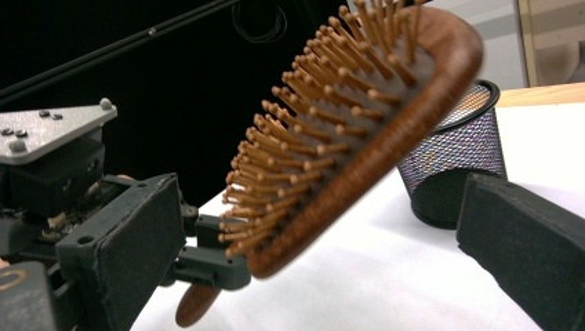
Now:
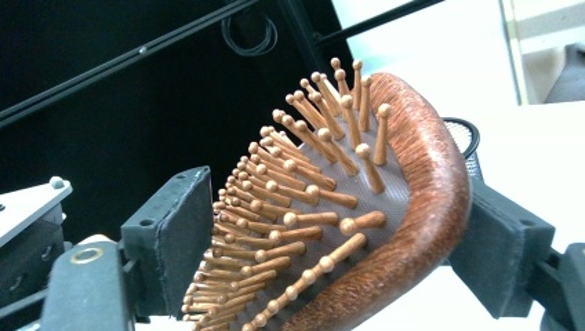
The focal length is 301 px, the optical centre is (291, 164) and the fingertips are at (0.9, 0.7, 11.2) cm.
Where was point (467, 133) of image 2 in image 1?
[484, 92]
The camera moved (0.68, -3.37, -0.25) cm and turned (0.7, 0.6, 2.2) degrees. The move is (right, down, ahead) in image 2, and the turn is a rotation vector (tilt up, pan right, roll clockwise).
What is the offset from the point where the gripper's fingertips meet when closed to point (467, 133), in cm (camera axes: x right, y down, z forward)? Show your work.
Same point in image 1: (484, 92)
Lens distortion: small
Without the rotation = (484, 92) rotated by (-0.7, -0.6, -2.2) degrees = (476, 89)
Parallax in y = 89 - 133 = -44 px
Pixels from centre = 89 - 164 = -75 px
Depth = (focal length · move down - pixels from centre · move ahead) / parallax = (301 · (-3.37) - (-75) · (-0.25)) / (-44) = (-1014.37 - 18.75) / (-44) = -1033.12 / (-44) = 23.5 cm
Right of the camera = (x - centre x) · depth / focal length = (467 - 291) · 23.5 / 301 = 13.7 cm
Down from the camera = (y - centre y) · depth / focal length = (133 - 164) · 23.5 / 301 = -2.4 cm
From the fingertips = (right, down, depth) - fingertips = (13.7, -2.4, 23.5) - (0.9, 0.7, 11.2) = (12.8, -3.1, 12.3) cm
Between the fingers? no
